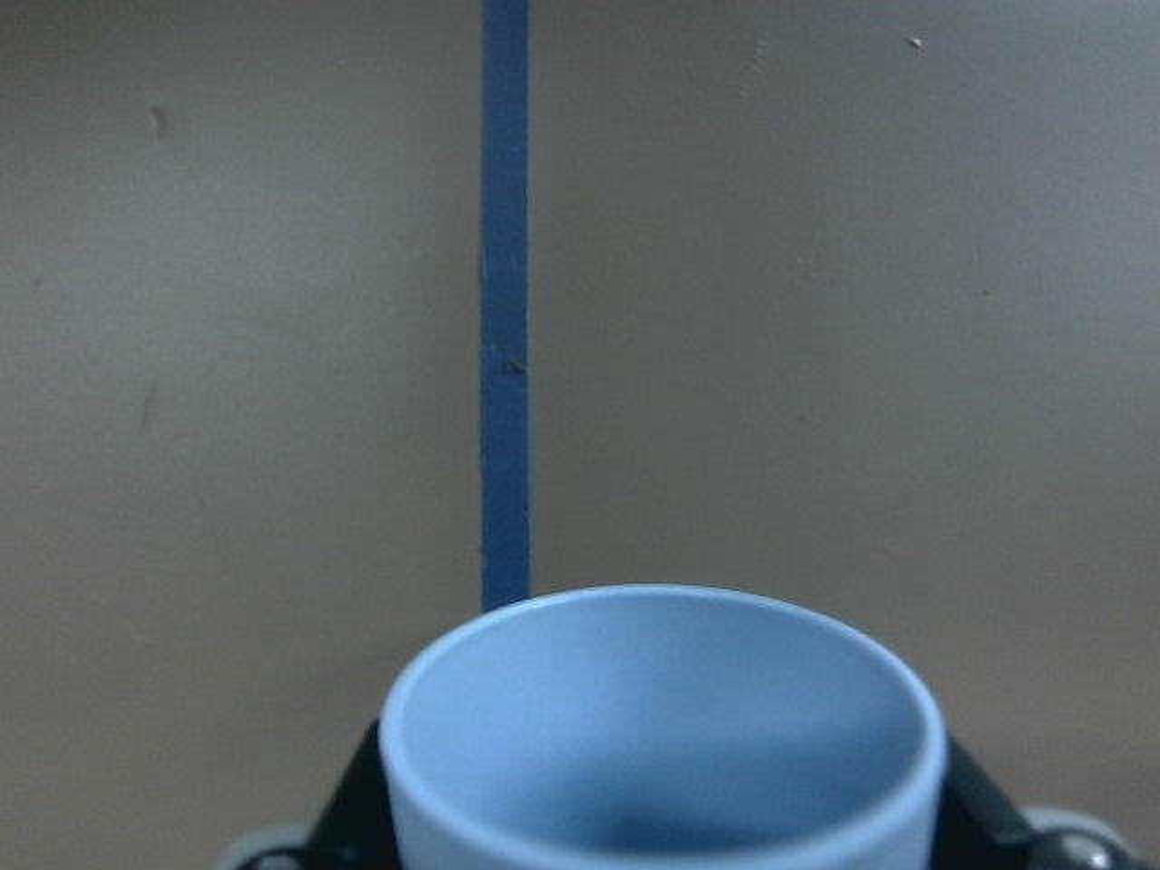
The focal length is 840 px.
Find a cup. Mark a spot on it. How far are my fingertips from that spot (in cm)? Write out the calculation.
Where the fingertips would meet: at (646, 740), depth ≈ 16.0 cm
Cup: at (606, 725), depth ≈ 14.5 cm
Forward = object depth - fingertip depth = 14.5 - 16.0 = -1.5 cm
Right of the fingertips ≈ -0.8 cm
Down from the fingertips ≈ -0.8 cm
Straight-line distance = √(forward² + right² + down²) = √((-1.5)² + (-0.8)² + (-0.8)²) = 1.9 cm
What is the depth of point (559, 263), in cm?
18.3
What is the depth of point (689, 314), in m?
0.18
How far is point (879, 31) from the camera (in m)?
0.19
